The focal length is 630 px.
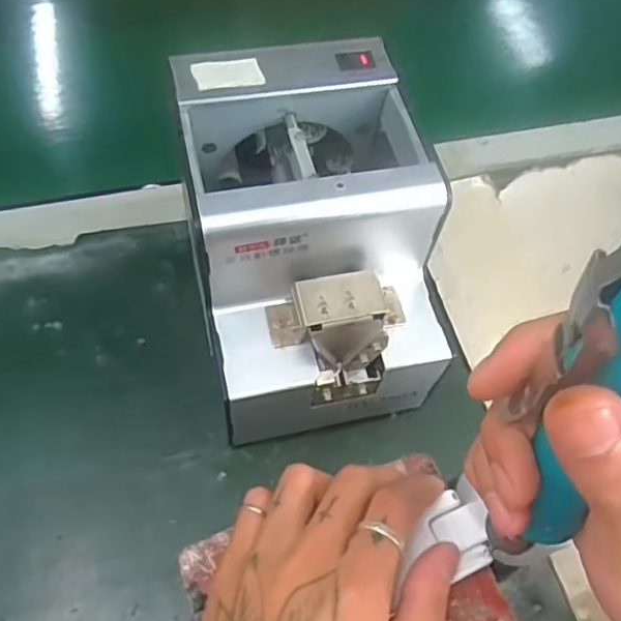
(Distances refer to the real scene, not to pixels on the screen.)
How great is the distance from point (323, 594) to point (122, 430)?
0.186 m

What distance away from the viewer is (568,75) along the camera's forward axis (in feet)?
3.398

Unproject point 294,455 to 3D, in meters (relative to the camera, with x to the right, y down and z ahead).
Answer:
(-0.010, 0.089, 0.385)

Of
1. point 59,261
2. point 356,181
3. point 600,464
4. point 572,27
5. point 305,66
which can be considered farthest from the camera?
point 572,27

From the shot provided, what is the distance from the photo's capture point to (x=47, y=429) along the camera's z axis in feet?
1.250

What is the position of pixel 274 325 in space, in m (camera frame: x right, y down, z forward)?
(-0.019, 0.008, 0.336)

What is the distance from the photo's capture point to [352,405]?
369mm

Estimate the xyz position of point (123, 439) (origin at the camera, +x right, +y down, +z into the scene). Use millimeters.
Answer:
(-114, 78, 383)

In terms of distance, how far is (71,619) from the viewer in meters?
0.331

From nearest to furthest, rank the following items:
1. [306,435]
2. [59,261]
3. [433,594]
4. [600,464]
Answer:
[600,464] → [433,594] → [306,435] → [59,261]

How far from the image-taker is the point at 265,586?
10.35 inches

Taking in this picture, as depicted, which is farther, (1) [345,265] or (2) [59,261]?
(2) [59,261]

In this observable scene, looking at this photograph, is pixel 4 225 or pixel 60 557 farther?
pixel 4 225

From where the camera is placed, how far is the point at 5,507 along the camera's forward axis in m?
0.358

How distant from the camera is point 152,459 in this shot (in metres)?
0.379

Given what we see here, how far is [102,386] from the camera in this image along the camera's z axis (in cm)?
39.8

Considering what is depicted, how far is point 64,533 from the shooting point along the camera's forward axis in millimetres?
353

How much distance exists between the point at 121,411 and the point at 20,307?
104 mm

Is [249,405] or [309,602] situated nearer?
[309,602]

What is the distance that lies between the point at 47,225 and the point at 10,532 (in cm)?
21.4

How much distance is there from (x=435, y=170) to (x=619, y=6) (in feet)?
2.825

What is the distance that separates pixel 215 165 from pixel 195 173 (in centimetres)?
6.3

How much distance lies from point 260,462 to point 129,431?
0.082m
